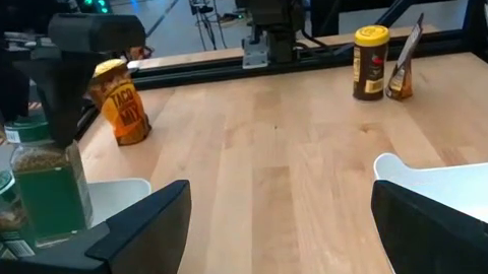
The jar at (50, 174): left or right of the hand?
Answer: left
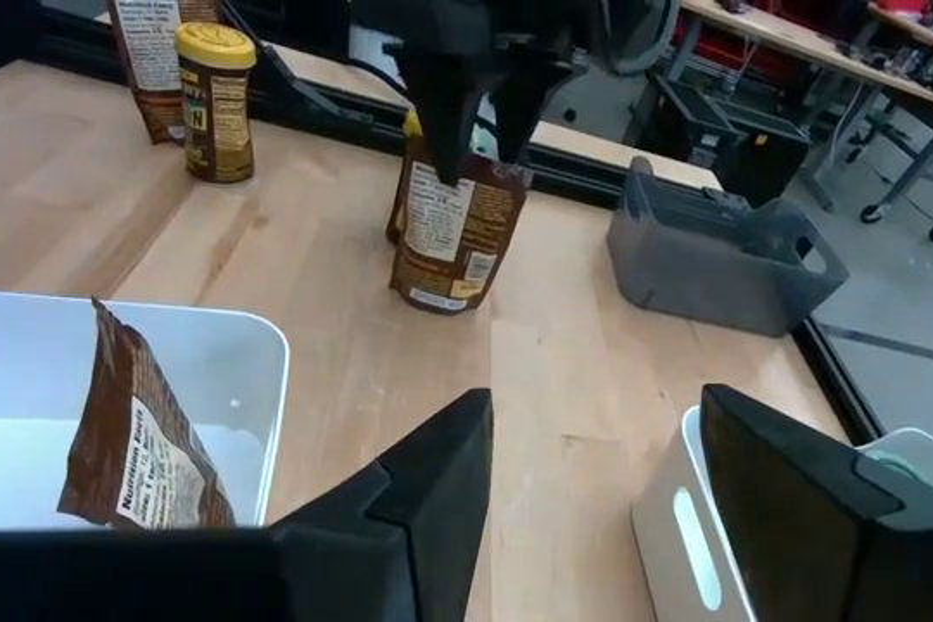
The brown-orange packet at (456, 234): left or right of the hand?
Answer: left
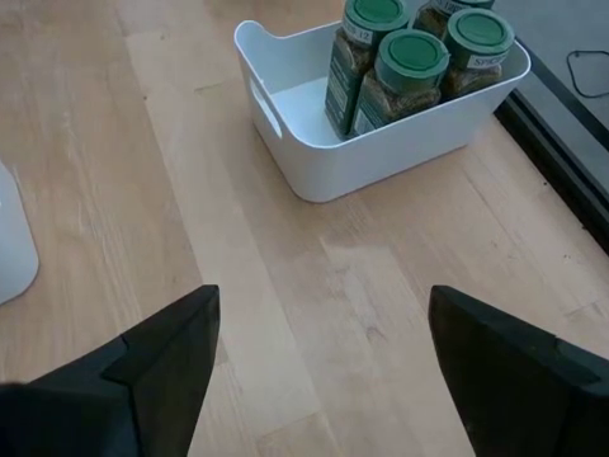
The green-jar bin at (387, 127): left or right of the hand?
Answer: right
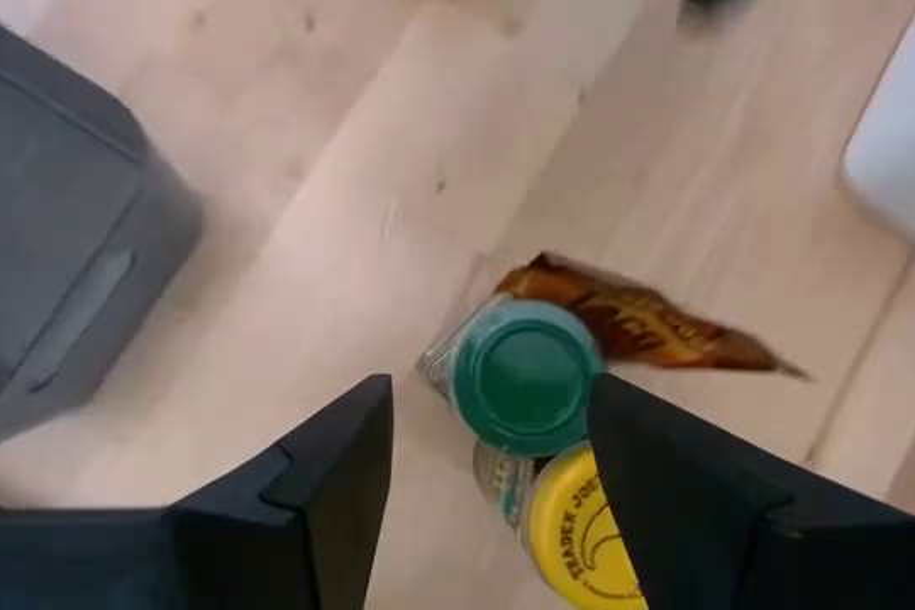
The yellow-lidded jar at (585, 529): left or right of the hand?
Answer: right
